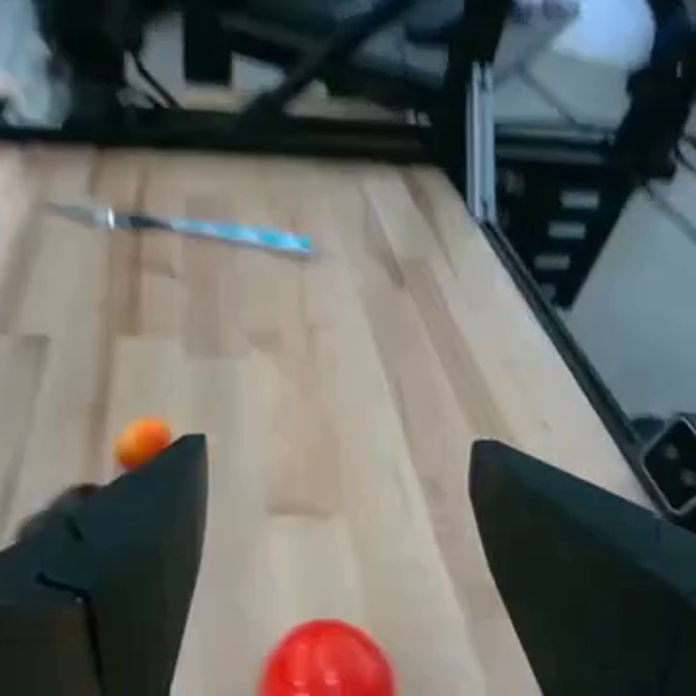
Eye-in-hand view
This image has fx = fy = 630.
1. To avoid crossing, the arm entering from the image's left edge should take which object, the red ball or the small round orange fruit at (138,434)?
the small round orange fruit
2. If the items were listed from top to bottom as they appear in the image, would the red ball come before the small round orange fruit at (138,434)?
no
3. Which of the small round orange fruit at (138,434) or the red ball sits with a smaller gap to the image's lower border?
the red ball
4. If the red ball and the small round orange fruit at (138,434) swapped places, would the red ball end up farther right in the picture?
no
